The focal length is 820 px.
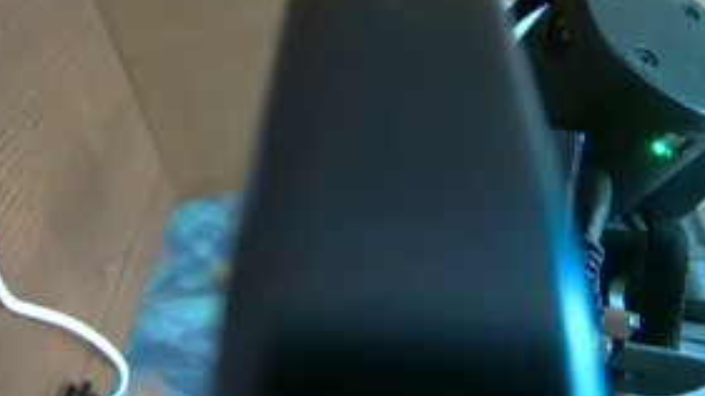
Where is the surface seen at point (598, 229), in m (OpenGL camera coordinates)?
(0.067, -0.008, -0.228)

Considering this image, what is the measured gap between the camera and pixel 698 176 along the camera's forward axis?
0.24m

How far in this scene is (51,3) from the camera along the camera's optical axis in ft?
2.64

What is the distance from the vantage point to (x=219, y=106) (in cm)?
99.7

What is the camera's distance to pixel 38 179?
71.3 cm

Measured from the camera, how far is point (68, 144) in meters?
0.78

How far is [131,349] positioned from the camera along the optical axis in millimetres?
860

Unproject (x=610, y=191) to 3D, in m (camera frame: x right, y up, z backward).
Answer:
(0.070, 0.002, -0.223)

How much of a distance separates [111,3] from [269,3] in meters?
0.18

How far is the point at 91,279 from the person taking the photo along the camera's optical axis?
0.78 meters

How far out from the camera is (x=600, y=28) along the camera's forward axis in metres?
0.20

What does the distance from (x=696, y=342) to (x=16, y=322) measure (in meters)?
0.52

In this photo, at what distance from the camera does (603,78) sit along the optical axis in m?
0.20

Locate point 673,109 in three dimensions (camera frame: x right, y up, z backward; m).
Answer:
(0.078, 0.022, -0.199)
